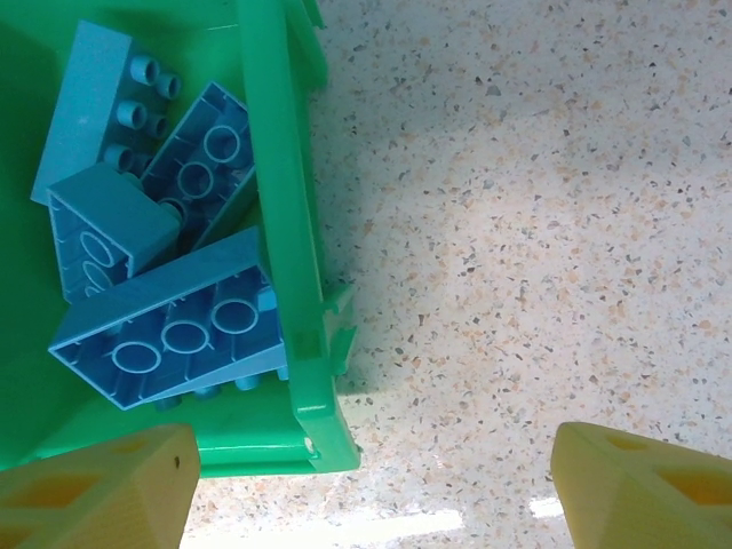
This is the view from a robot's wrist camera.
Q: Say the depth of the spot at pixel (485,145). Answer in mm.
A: Depth: 173 mm.
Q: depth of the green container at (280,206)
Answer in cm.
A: 10.2 cm from the camera.
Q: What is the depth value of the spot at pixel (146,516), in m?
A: The depth is 0.074 m.
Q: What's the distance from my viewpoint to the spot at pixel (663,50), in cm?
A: Maybe 16.5 cm.
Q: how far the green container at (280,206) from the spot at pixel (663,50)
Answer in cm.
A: About 16.0 cm.
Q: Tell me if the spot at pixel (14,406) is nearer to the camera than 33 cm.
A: Yes.
